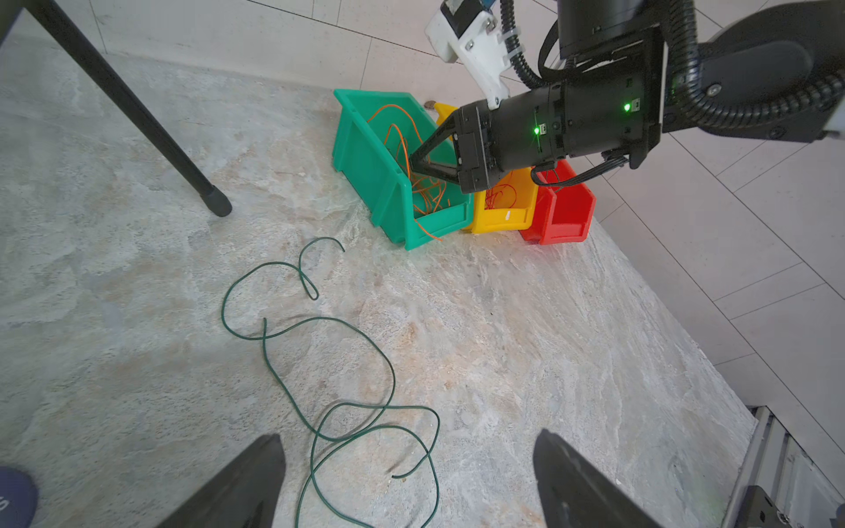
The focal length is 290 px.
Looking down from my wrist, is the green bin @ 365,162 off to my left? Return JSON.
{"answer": true}
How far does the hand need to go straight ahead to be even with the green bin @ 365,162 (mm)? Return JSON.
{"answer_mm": 288}
